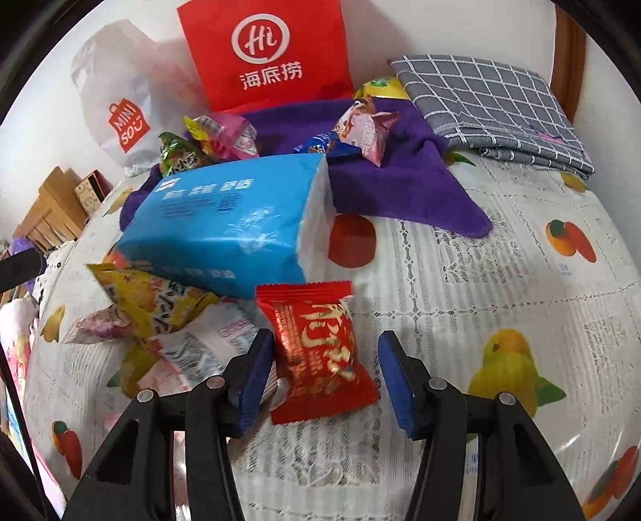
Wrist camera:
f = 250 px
Query: I need to know which of the point at (404, 291) and the red snack packet @ (316, 353) is farther from the camera.
Result: The point at (404, 291), by depth.
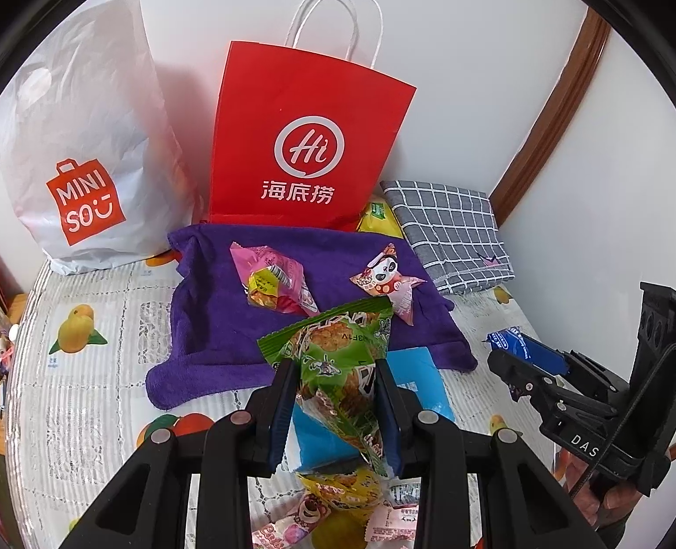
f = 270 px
Query: I need to know which of the red paper bag @ (303, 147) and the green snack packet @ (338, 353) is farther from the camera.
Result: The red paper bag, by depth.
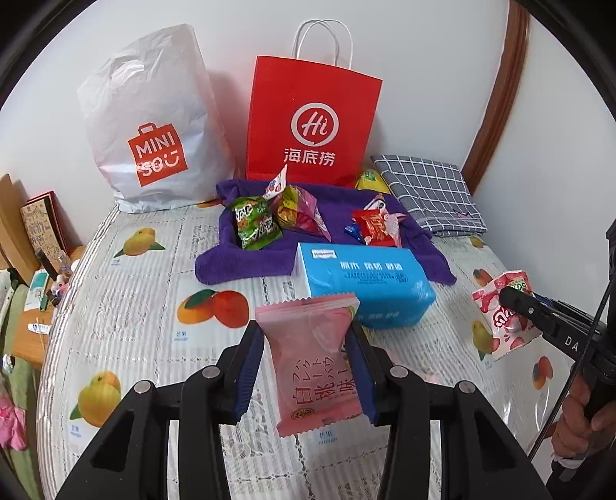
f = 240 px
Query: I need to know which of the point at (155, 353) and the purple towel @ (270, 265) is farther from the camera.
Result: The purple towel @ (270, 265), by depth.
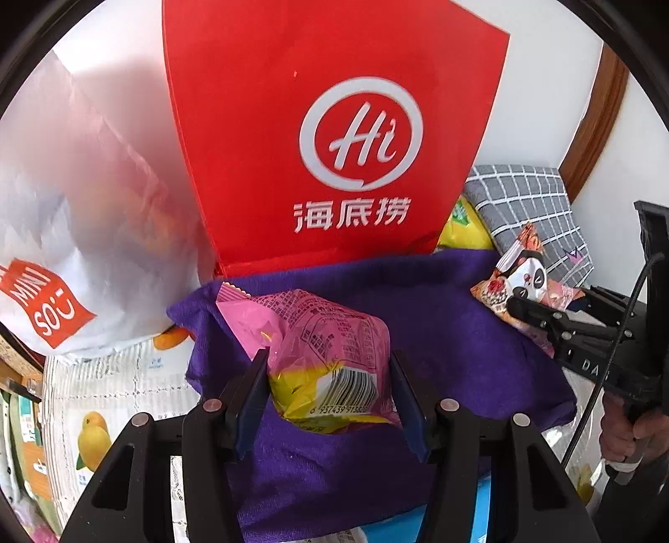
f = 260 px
Query: I need to know which of the tall red paper bag @ (326, 138) and the purple cloth @ (438, 334) is farther from the camera.
Result: The purple cloth, by depth.
